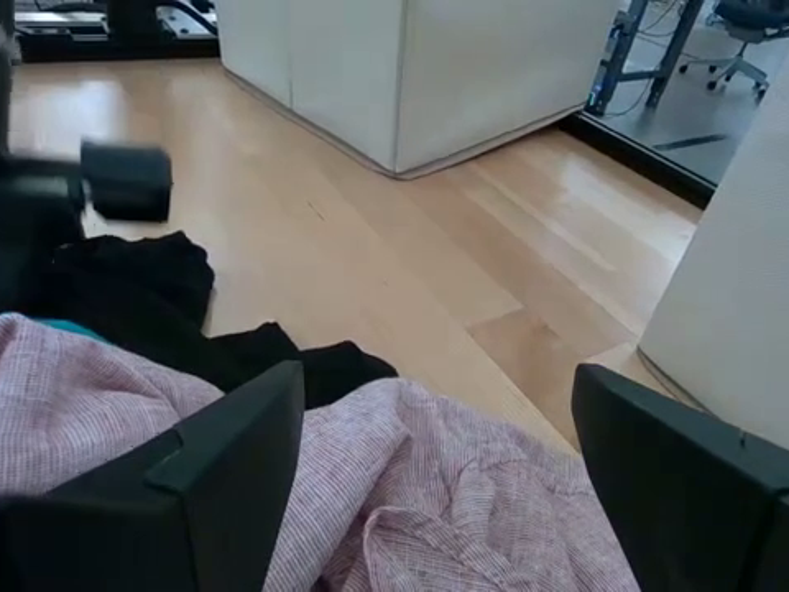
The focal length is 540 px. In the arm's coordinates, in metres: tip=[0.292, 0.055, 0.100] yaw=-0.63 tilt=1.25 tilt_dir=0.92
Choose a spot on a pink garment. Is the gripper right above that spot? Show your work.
Pink garment: at (413, 479)
Where the gripper would land: (418, 550)
Offset right in the image: about -0.002 m
Offset up in the image: about 0.020 m
Image right, in the arm's axes = (cos(yaw), sin(yaw)) = (cos(-0.63), sin(-0.63)) = (0.808, -0.589)
Image up, in the arm's axes = (-sin(yaw), cos(yaw)) = (0.589, 0.808)
Move = offset right * image right + offset up * image up = -0.002 * (0.808, -0.589) + 0.020 * (0.589, 0.808) = (0.010, 0.017) m
Target = tip + move = (0.292, 0.055) + (0.010, 0.017) = (0.302, 0.072) m
Distance to move = sqrt(0.010^2 + 0.017^2) = 0.01972 m
Lined up (within 0.02 m)? 0.01972 < 0.02, so yes
